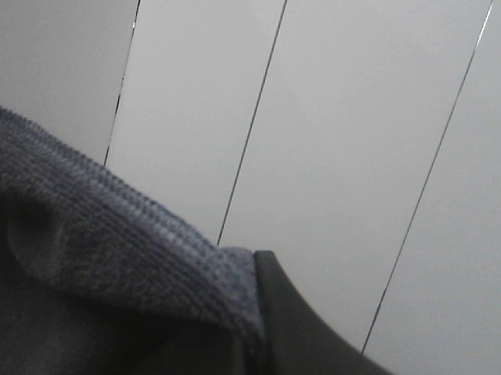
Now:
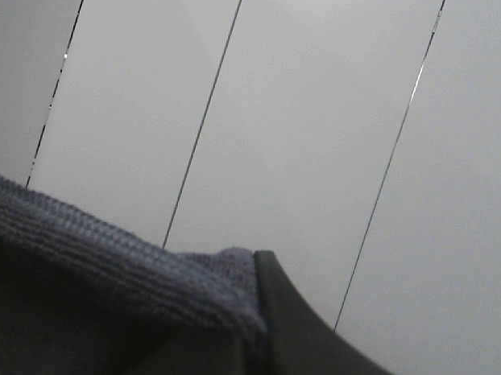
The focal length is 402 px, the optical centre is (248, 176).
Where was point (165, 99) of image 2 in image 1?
[218, 94]
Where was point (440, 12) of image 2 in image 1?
out of view
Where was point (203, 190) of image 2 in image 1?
[254, 177]
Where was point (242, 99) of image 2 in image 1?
[289, 92]
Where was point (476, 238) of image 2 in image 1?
out of view
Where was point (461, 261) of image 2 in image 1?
out of view
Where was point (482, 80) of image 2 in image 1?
out of view
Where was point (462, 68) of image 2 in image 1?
out of view
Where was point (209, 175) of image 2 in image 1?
[259, 163]
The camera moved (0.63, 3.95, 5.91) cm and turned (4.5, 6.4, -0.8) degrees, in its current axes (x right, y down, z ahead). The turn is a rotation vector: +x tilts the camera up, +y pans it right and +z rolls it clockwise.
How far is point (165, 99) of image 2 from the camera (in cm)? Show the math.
Same point in image 1: (218, 94)
Lens distortion: small
With the camera's turn undone = (218, 94) rotated by (-4.5, -6.4, 0.8) degrees = (174, 125)
Parallax in y = 125 - 99 = 26 px
Pixels from centre = 125 - 176 = -51 px
Depth = (focal length * move down - pixels from centre * move ahead) / parallax = (402 * 3.95 - (-51) * 5.91) / 26 = (1587.9 - (-301.41)) / 26 = 1889.31 / 26 = 72.7 cm
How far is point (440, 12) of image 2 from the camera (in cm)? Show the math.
Same point in image 1: out of view, so can't triangulate
Depth by eye ~ 71.9 cm
